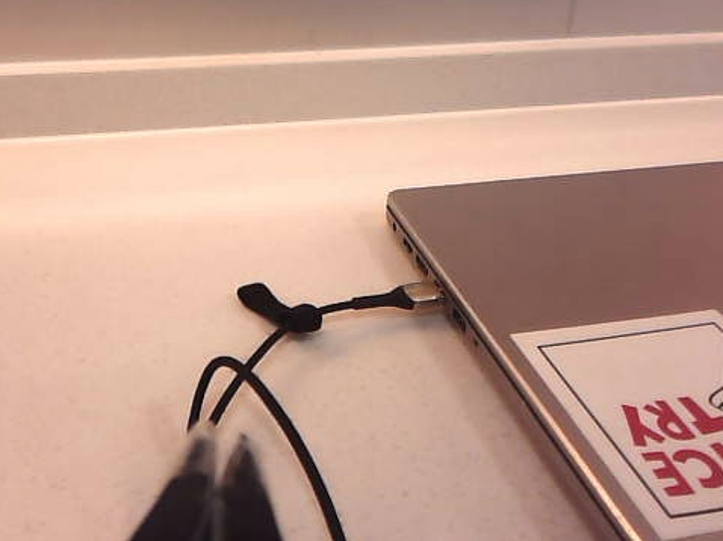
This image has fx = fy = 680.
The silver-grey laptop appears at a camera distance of 30 centimeters.
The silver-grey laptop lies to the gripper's right.
